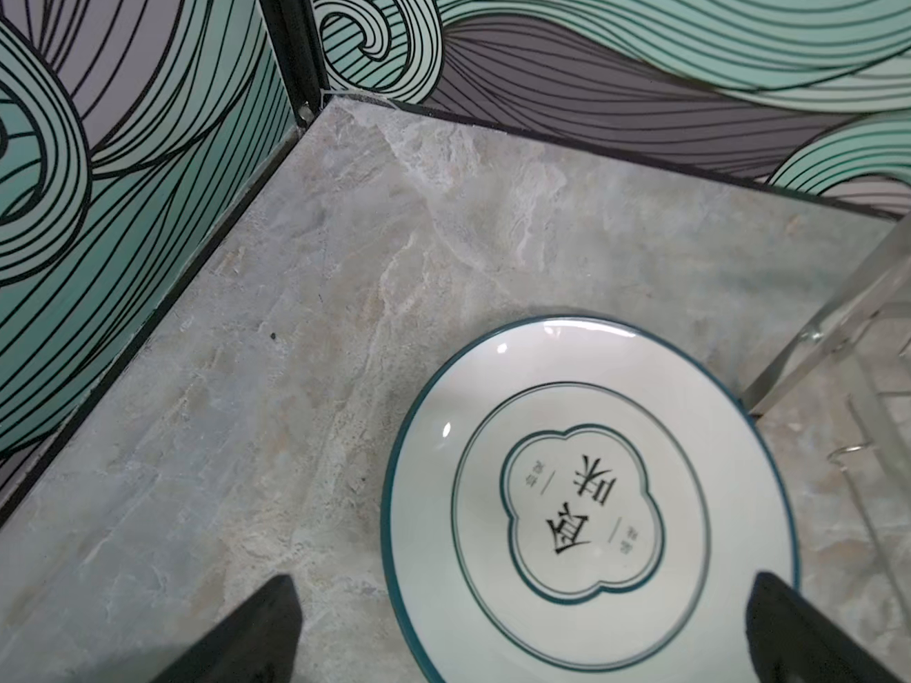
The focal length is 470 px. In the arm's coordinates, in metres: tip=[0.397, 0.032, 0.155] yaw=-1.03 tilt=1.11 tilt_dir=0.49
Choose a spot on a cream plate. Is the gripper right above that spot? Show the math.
Cream plate: at (585, 512)
Where the gripper would land: (490, 648)
Error right in the image ≈ 0.047 m
Error up in the image ≈ 0.055 m
Image right, in the arm's axes = (cos(yaw), sin(yaw)) = (cos(-1.03), sin(-1.03)) = (0.515, -0.857)
Image up, in the arm's axes = (-sin(yaw), cos(yaw)) = (0.857, 0.515)
Move = error right × image right + error up × image up = 0.047 × (0.515, -0.857) + 0.055 × (0.857, 0.515) = (0.071, -0.012) m
Goal = tip + move = (0.397, 0.032) + (0.071, -0.012) = (0.468, 0.020) m
Length of the move = √(0.071² + (-0.012)²) = 0.072 m
Lined up (within 0.02 m)? 0.072 ≥ 0.02, so no
